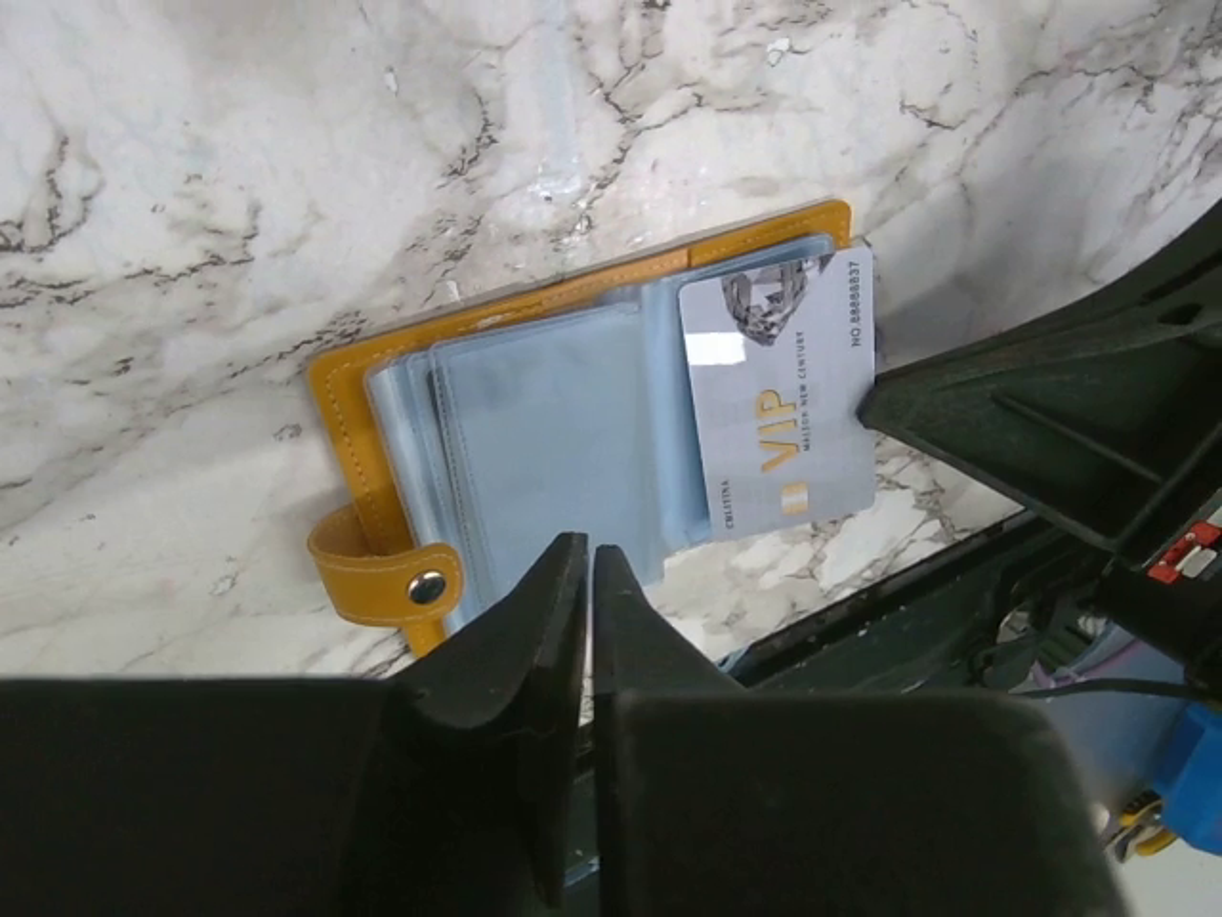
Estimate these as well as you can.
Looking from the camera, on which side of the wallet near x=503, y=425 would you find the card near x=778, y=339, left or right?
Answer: right
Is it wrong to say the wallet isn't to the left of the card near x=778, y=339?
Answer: yes
